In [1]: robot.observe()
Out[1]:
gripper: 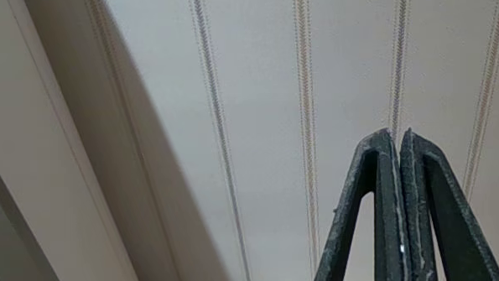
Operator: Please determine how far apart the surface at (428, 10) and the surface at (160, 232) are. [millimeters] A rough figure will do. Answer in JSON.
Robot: {"result_mm": 454}
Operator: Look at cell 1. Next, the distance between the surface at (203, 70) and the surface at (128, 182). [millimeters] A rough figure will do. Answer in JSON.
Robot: {"result_mm": 203}
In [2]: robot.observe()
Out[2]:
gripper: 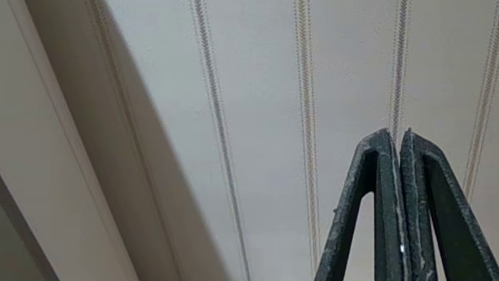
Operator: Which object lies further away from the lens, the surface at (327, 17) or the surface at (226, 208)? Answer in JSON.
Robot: {"result": "surface at (226, 208)"}
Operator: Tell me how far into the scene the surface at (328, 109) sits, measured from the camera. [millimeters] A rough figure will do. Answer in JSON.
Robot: {"result_mm": 554}
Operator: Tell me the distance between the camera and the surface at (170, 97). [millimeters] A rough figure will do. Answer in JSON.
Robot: {"result_mm": 591}
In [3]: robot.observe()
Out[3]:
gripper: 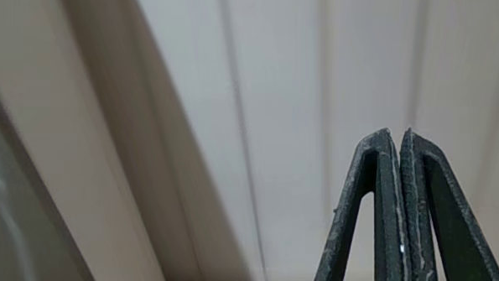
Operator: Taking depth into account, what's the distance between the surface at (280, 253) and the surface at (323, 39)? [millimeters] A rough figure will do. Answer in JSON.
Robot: {"result_mm": 356}
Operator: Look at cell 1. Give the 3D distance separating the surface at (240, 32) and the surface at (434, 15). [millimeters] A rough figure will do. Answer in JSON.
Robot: {"result_mm": 181}
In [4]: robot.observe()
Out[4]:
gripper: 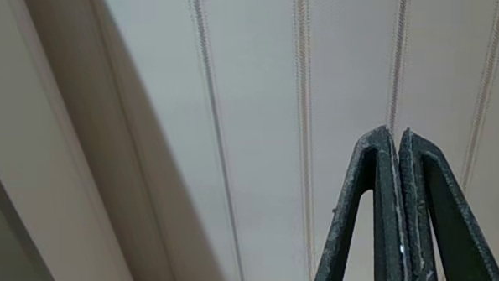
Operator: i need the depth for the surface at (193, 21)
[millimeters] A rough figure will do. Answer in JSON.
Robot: {"result_mm": 527}
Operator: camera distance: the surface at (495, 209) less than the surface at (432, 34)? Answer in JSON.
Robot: {"result": false}
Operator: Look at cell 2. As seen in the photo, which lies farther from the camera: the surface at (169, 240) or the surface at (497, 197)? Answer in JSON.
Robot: {"result": "surface at (169, 240)"}
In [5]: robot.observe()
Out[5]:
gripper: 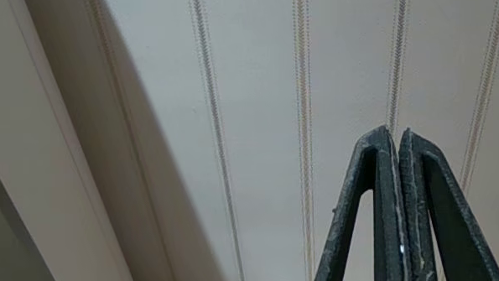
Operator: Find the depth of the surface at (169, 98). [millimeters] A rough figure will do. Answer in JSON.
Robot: {"result_mm": 591}
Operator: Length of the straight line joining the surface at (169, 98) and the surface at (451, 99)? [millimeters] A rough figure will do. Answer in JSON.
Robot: {"result_mm": 291}
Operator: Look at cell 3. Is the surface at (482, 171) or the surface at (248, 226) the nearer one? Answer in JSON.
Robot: {"result": "surface at (482, 171)"}
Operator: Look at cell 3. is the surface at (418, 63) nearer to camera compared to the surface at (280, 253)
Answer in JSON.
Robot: {"result": true}
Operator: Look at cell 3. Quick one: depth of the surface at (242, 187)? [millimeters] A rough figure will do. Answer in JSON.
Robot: {"result_mm": 692}
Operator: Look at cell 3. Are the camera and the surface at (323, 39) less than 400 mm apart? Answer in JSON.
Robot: {"result": false}
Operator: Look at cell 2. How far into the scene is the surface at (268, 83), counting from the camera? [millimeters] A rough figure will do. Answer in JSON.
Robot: {"result_mm": 552}
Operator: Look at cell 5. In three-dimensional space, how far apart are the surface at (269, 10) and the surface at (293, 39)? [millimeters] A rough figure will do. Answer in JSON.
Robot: {"result_mm": 35}
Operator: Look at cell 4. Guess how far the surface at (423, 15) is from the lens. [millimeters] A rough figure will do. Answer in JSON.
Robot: {"result_mm": 464}
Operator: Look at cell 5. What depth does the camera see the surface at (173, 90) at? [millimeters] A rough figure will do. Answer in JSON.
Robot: {"result_mm": 583}
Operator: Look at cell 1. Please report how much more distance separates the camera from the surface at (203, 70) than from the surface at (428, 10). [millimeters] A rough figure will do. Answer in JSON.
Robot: {"result_mm": 99}
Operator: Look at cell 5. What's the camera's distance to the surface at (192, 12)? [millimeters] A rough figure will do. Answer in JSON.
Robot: {"result_mm": 521}
